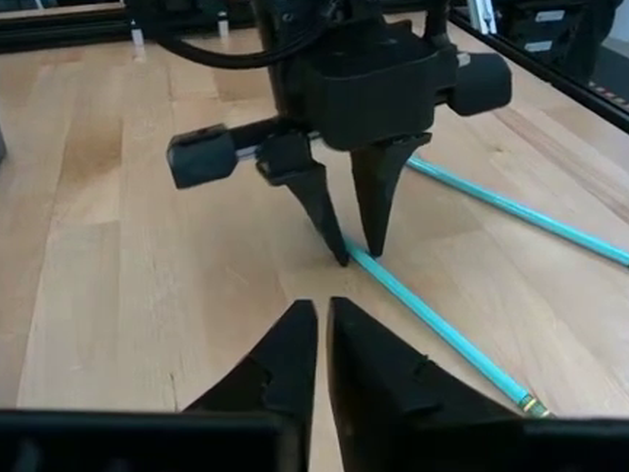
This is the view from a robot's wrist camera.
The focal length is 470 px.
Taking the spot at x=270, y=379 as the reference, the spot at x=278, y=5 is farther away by 15 centimetres.
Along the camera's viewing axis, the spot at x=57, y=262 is 28 centimetres out.
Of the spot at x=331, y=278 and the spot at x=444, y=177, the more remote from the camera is the spot at x=444, y=177.
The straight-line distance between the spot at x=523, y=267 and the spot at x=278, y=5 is 20 centimetres.
